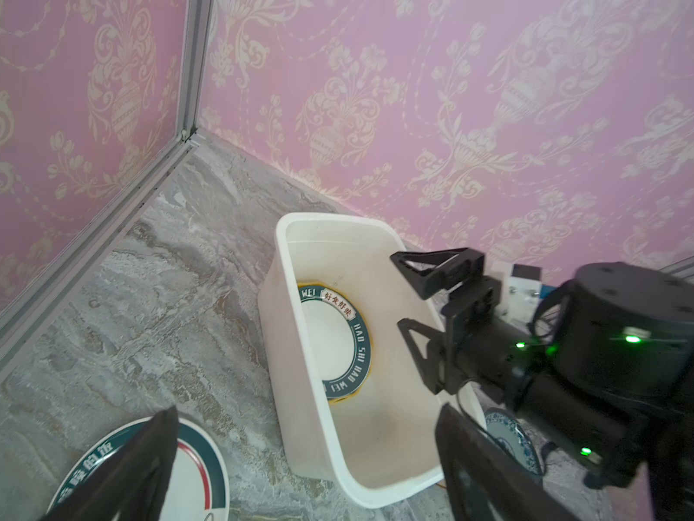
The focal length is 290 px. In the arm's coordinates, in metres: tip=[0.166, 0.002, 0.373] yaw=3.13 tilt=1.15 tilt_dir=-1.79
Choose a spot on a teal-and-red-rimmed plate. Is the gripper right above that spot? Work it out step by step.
Teal-and-red-rimmed plate: at (198, 485)
Spot straight below the gripper: (179, 472)
Error right in the picture ~ 0.023 m
Error up in the picture ~ -0.013 m
Picture right, in the arm's axes = (cos(yaw), sin(yaw)) = (cos(3.13), sin(3.13)) = (-1.000, 0.012)
Picture up, in the arm's axes = (-sin(yaw), cos(yaw)) = (-0.012, -1.000)
Move = error right * picture right + error up * picture up = 0.023 * (-1.000, 0.012) + (-0.013) * (-0.012, -1.000) = (-0.023, 0.013) m
Target = tip + move = (0.166, 0.002) + (-0.023, 0.013) = (0.143, 0.015) m
Length of the move = sqrt((-0.023)**2 + 0.013**2) = 0.026 m
Lined up (within 0.02 m)? 0.026 >= 0.02, so no
